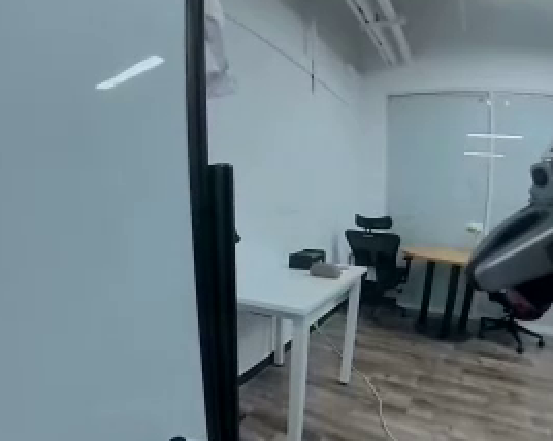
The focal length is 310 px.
- the camera and the surface at 337,314 more than 160 cm apart? True or false?
- true
- How much distance separates the camera from the surface at 254,147 in cm? Roughly is fine.
- 191 cm
- I need the actual distance from the surface at 1,281 to the surface at 230,371, not the on-screen one. Use cm. Roughly is fine.
- 21 cm
- whether the surface at 102,341 is farther from the viewer than the surface at 153,338
True or false?
- false
- Please give distance of the surface at 337,314 from the surface at 102,341. Use cm. Roughly is fine.
- 322 cm
- dist the surface at 254,147 to the surface at 153,338 in cm? Roughly is fine.
- 179 cm
